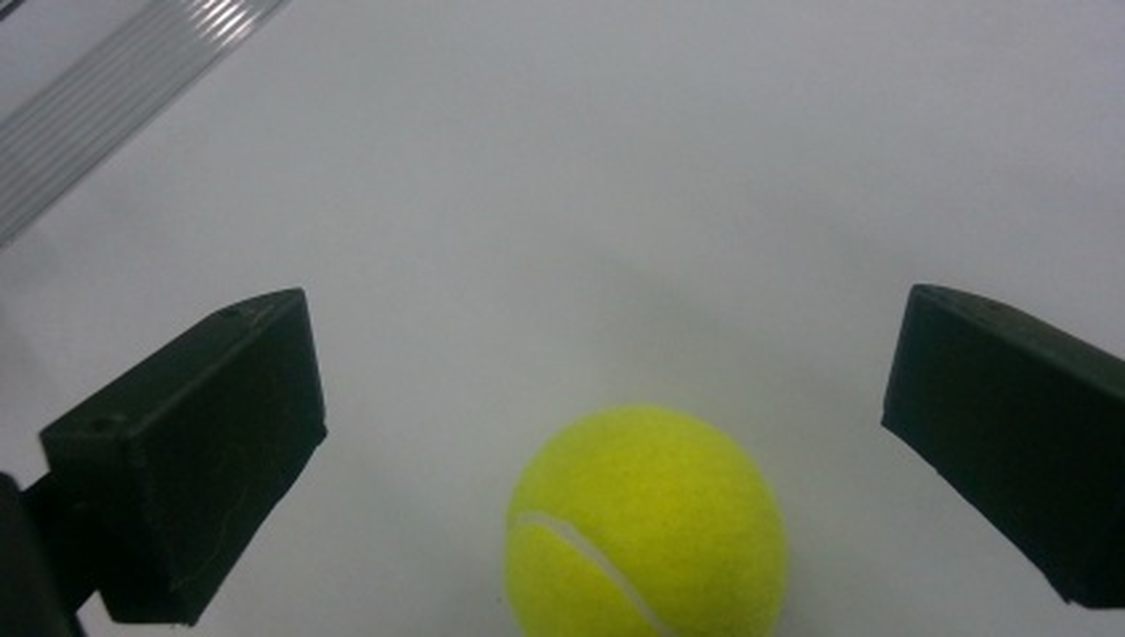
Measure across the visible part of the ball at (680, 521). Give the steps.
Actual size ≈ 5.9 cm
Edges: (508, 521), (781, 521)
Size in the image = 781 - 508 = 273 px
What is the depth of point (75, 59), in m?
0.35
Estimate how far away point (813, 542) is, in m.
0.16
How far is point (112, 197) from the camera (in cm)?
29.3
